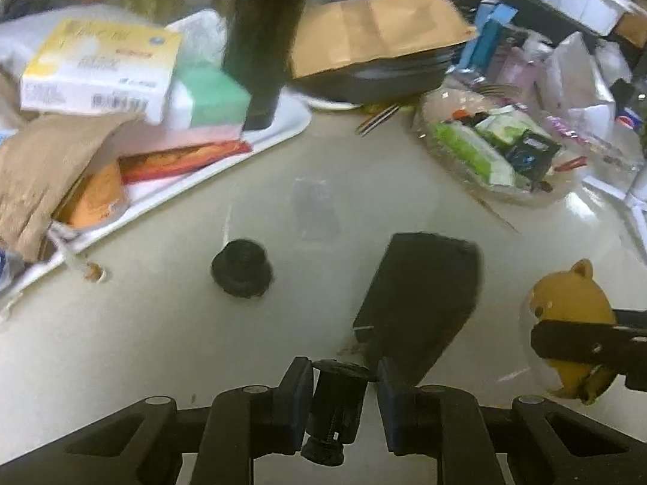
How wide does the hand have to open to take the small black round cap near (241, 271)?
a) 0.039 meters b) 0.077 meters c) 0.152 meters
a
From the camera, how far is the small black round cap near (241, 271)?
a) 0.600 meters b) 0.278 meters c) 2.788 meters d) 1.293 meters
b
